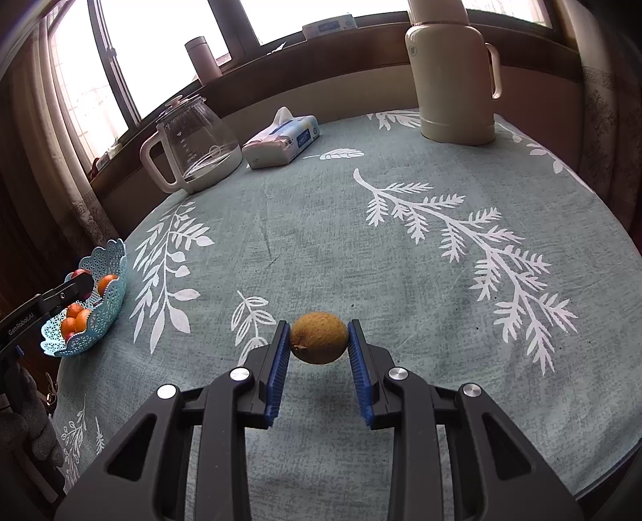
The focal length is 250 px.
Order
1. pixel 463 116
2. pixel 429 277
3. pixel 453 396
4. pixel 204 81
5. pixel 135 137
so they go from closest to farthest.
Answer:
pixel 453 396
pixel 429 277
pixel 463 116
pixel 204 81
pixel 135 137

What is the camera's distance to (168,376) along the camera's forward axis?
0.16m

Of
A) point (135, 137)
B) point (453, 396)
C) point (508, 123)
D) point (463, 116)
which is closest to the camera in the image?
point (453, 396)

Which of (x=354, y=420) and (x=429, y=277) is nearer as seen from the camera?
(x=354, y=420)

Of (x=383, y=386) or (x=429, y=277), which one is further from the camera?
(x=429, y=277)

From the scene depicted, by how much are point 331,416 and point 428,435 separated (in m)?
0.08

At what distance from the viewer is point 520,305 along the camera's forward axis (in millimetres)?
116

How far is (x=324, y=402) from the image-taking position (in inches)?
4.79

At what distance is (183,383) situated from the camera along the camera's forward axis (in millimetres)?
153

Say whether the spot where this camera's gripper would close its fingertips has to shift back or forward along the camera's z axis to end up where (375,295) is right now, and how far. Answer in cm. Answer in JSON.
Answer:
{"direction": "forward", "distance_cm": 3.2}

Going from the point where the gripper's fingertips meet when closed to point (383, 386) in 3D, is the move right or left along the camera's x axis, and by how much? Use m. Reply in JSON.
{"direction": "right", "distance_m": 0.020}

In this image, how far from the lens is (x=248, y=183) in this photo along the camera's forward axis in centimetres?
35.5

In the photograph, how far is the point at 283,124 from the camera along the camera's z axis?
1.325ft

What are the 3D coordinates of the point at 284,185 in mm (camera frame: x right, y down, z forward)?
(-45, -103, 309)

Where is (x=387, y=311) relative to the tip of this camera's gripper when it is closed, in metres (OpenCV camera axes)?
(0.042, -0.007, 0.020)

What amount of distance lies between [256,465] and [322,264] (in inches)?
5.98

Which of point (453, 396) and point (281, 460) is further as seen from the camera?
point (281, 460)

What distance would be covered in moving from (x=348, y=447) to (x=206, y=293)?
0.18m

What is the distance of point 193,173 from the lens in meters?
0.45

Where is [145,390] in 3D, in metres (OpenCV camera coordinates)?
(-0.148, 0.108, 0.153)

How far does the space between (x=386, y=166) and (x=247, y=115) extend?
487mm

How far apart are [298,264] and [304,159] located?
23.2cm

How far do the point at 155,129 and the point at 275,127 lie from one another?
1.655ft

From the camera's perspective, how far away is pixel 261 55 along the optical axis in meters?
0.53

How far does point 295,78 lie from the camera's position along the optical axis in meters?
0.48

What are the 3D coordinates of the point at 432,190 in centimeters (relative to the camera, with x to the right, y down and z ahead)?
(11.2, -7.4, 21.9)

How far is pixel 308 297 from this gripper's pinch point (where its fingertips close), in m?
0.05
